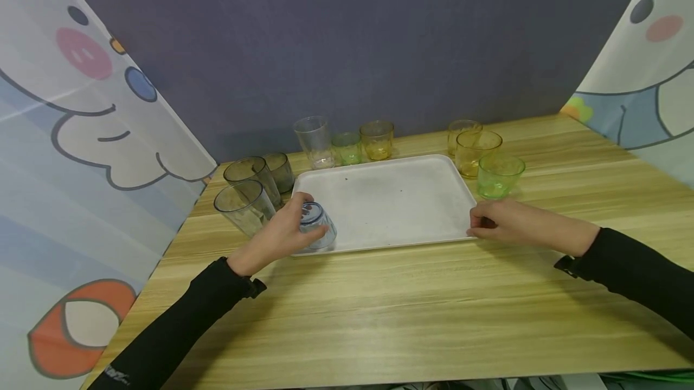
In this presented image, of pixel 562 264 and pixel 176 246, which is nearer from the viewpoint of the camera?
pixel 562 264

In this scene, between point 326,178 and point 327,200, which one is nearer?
point 327,200

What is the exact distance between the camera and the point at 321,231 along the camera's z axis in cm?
40.4

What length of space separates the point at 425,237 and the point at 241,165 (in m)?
0.403

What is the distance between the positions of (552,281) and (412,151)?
41.4 centimetres

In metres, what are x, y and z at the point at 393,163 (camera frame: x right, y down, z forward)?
(0.109, -0.086, 0.603)

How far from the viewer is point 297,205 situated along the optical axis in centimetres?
39.5

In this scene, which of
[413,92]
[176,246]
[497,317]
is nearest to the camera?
[497,317]

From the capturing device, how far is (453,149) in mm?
586

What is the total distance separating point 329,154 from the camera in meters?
0.621

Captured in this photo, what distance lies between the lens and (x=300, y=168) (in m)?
0.670

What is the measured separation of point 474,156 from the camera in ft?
1.699

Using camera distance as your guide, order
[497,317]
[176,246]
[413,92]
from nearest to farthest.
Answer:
[497,317] → [176,246] → [413,92]

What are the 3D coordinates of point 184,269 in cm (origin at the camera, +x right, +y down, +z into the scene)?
(-32.2, 16.2, 47.7)

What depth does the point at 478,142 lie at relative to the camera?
21.14 inches

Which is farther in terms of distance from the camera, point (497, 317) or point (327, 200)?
point (327, 200)

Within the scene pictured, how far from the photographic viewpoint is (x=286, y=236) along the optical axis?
14.36 inches

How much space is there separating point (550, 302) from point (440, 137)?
47.9 centimetres

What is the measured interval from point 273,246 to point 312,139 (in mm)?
339

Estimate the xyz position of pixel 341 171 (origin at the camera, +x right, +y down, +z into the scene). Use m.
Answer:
(-0.019, -0.066, 0.614)

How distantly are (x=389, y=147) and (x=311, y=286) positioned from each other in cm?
38.9

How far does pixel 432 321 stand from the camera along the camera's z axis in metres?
0.335

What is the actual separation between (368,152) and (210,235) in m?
0.428
